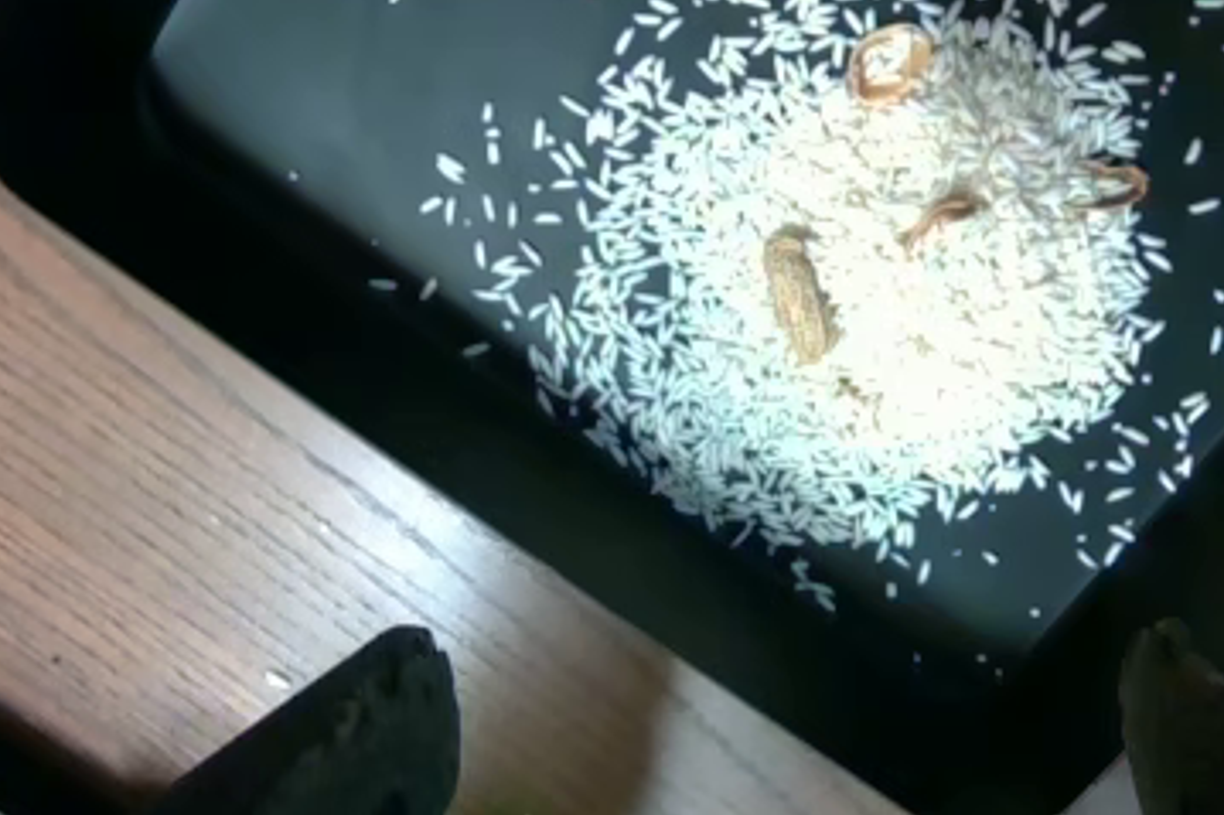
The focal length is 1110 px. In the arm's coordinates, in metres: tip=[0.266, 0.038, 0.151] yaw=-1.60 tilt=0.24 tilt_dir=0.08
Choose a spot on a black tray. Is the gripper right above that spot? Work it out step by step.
Black tray: pixel (219, 104)
Where the gripper would land: (792, 297)
Gap right in the picture ≈ -0.129 m
Gap up in the picture ≈ 0.039 m
Picture right, in the arm's axes = (cos(yaw), sin(yaw)) = (cos(-1.60), sin(-1.60)) = (-0.029, -1.000)
Picture up, in the arm's axes = (-sin(yaw), cos(yaw)) = (1.000, -0.029)
Move = gap right * picture right + gap up * picture up = -0.129 * (-0.029, -1.000) + 0.039 * (1.000, -0.029) = (0.043, 0.128) m
Goal = tip + move = (0.266, 0.038) + (0.043, 0.128) = (0.309, 0.166) m
Distance to move = sqrt(0.043^2 + 0.128^2) = 0.135 m
Lined up (within 0.02 m)? 0.135 >= 0.02, so no
